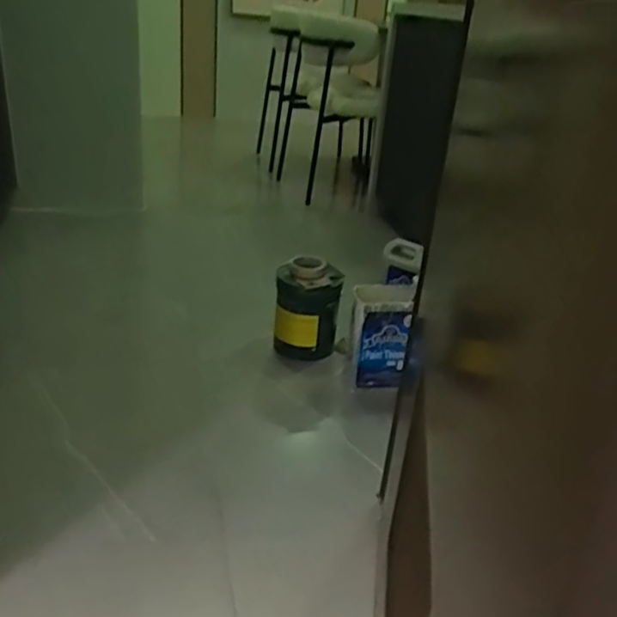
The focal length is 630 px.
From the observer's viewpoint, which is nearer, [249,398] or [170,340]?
[249,398]

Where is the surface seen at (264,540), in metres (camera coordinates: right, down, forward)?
(-0.074, 0.387, 1.055)

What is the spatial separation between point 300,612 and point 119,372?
0.880 meters

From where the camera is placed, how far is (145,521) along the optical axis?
105.7cm

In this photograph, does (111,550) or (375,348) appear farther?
(375,348)

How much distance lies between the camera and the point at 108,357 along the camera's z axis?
1656mm

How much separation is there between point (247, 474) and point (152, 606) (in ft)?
1.032

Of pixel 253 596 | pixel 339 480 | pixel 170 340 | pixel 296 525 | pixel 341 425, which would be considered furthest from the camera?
pixel 170 340

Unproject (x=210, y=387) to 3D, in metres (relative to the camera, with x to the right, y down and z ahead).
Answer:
(-0.251, 0.201, 1.618)

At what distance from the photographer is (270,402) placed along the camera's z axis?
4.701 ft

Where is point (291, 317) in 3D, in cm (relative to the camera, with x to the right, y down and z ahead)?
(-4.1, 2.2, 154.8)

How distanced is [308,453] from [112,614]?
1.612 ft

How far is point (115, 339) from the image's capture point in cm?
170.1

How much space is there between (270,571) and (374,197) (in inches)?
85.58

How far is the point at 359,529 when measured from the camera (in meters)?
1.076

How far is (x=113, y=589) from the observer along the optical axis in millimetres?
958

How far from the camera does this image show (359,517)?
3.622ft

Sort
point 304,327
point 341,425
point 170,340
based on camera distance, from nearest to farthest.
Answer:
point 341,425, point 304,327, point 170,340

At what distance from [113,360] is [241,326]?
13.59 inches

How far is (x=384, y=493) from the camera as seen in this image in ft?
3.767

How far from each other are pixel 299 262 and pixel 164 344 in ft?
1.421

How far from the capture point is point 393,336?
4.784 ft

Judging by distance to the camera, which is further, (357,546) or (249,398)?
(249,398)
